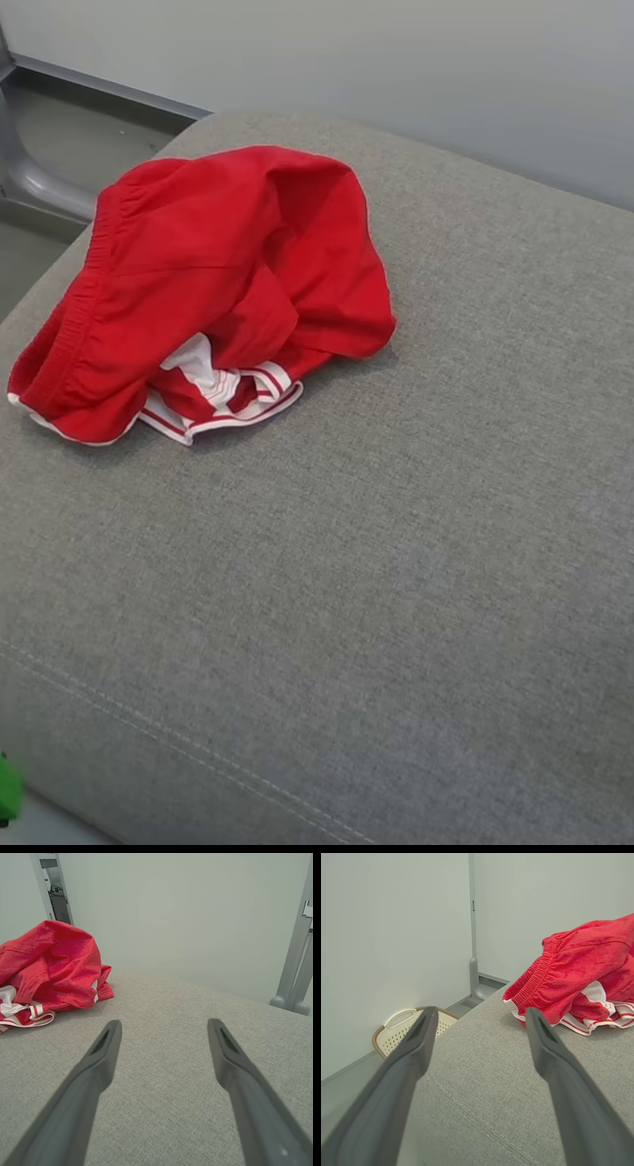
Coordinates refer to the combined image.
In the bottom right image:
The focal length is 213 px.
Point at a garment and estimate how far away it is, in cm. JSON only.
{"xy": [593, 970], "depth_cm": 26.8}
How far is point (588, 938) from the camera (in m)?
0.29
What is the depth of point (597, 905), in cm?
72.0
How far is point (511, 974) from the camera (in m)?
1.05
